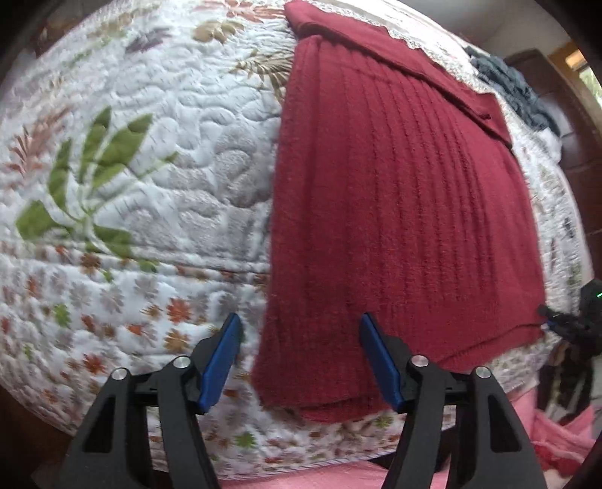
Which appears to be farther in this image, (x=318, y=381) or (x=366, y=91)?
(x=366, y=91)

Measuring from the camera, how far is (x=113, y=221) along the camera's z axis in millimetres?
88

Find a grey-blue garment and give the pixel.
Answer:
(516, 94)

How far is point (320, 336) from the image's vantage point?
12.0 centimetres

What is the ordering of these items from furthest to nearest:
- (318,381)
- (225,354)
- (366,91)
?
(366,91) > (318,381) > (225,354)

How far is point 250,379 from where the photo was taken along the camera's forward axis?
0.362ft

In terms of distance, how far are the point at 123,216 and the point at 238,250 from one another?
0.067 meters

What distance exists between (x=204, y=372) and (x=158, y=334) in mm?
41

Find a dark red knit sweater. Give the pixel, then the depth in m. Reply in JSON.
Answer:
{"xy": [406, 196], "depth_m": 0.158}

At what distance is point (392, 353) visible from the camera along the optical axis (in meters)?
0.081

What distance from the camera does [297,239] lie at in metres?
0.127

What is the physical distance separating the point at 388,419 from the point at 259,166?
7.78 inches

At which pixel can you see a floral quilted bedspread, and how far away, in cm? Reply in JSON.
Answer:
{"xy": [151, 188], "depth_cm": 10.1}

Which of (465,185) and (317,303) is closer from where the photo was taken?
(317,303)

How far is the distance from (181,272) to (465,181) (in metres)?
0.270

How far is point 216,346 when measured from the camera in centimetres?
8.4

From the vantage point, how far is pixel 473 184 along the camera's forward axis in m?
0.197

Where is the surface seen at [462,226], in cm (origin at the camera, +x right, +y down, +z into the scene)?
(14.9, -2.8, 17.5)

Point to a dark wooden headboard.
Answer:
[564, 124]

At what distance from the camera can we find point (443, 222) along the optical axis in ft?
0.547

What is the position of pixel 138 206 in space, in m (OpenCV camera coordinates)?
(-0.085, -0.026, 0.096)
